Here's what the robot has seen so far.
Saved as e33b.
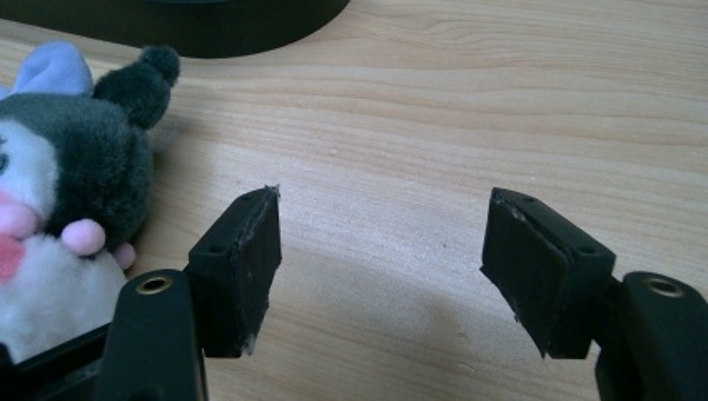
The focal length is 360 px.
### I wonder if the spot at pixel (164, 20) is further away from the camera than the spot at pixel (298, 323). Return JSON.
{"answer": true}

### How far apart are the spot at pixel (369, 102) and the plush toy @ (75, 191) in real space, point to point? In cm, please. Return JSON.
{"answer_cm": 11.8}

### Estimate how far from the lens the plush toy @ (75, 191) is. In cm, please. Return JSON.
{"answer_cm": 10.1}

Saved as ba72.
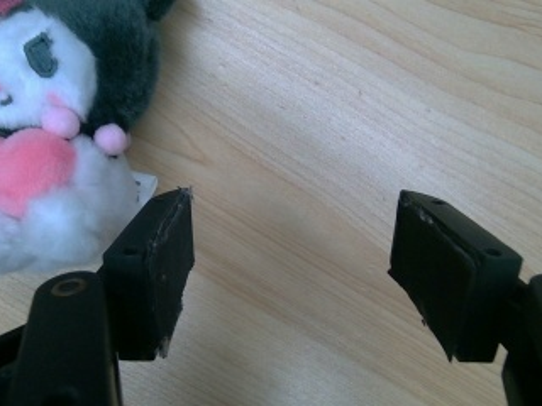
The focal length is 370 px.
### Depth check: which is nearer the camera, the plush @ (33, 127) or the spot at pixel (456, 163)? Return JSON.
{"answer": "plush @ (33, 127)"}

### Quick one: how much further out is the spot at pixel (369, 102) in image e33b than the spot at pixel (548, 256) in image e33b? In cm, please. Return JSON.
{"answer_cm": 9.5}

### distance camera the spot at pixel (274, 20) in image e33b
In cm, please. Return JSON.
{"answer_cm": 17.6}

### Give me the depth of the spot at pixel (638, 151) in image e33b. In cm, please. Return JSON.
{"answer_cm": 15.4}

